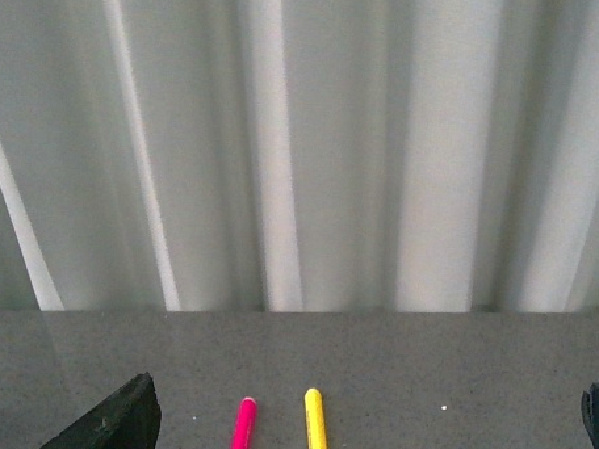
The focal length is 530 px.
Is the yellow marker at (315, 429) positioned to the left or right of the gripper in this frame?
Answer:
left
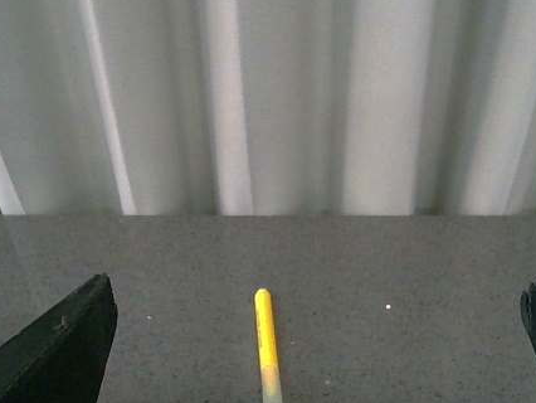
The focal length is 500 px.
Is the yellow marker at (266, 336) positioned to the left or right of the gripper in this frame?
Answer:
left
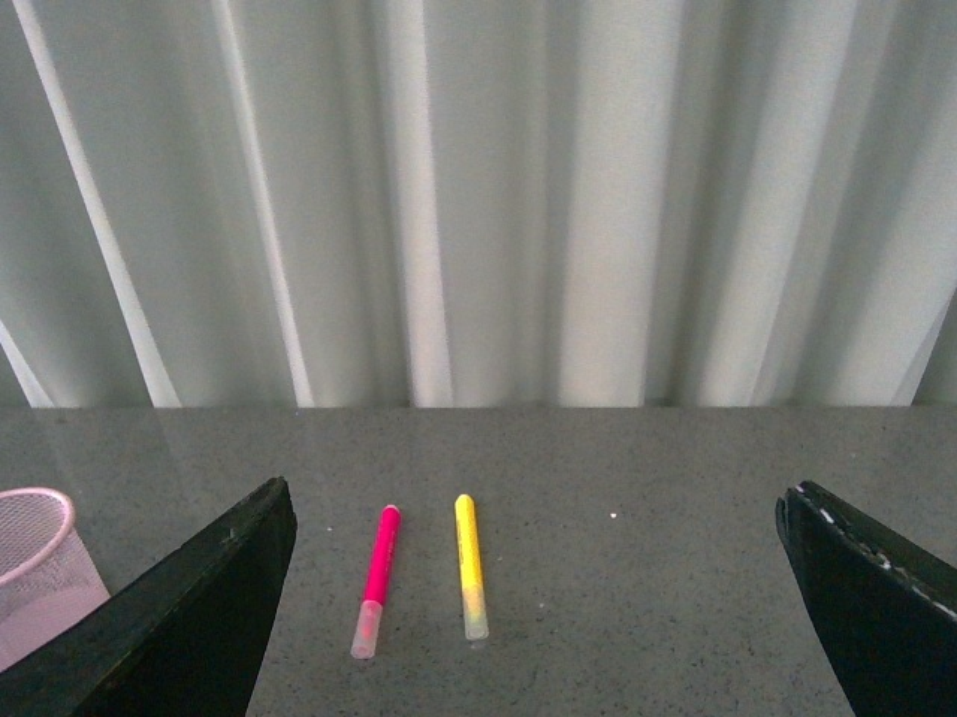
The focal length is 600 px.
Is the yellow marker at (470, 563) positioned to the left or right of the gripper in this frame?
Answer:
left
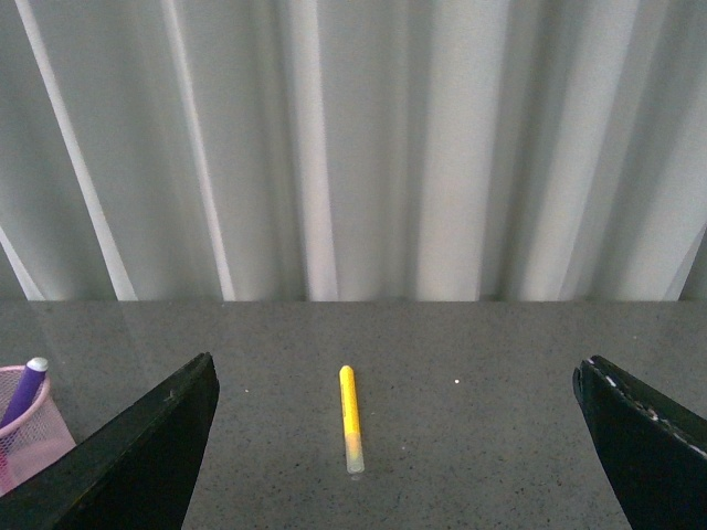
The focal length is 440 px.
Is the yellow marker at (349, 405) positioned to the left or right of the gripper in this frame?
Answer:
left
